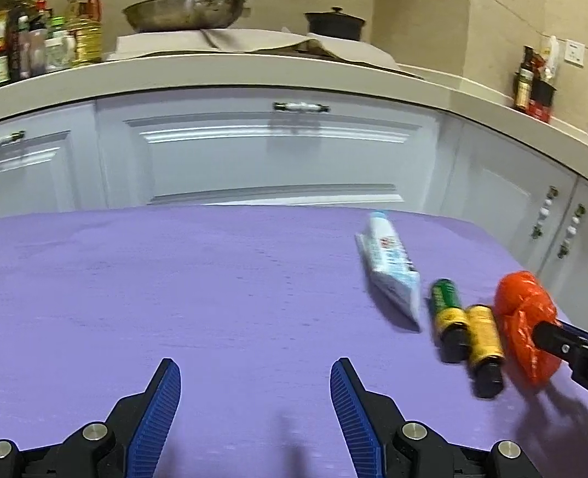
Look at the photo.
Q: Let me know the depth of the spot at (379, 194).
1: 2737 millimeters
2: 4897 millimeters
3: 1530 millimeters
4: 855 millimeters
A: 4
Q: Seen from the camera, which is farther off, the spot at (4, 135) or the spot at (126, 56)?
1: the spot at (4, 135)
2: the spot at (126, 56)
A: 2
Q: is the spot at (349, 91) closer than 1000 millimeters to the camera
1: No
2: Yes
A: 2
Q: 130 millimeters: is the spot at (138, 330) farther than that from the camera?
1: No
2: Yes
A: 2
